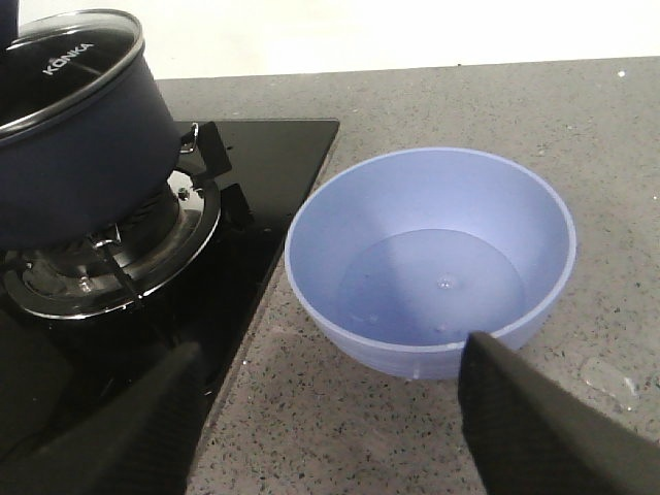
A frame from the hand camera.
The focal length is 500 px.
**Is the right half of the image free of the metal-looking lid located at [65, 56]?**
yes

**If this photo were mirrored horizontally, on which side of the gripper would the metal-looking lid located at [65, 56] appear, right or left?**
right

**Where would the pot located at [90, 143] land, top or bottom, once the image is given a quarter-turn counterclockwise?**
bottom

